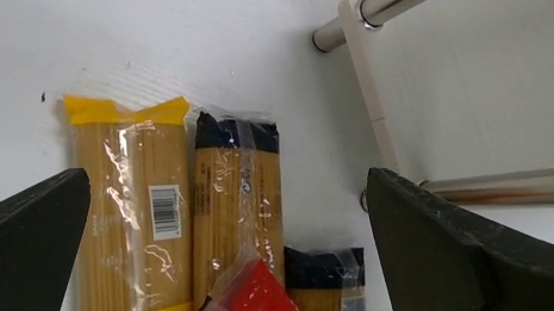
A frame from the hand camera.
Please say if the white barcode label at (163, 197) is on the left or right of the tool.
left
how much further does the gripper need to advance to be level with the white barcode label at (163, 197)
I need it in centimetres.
9
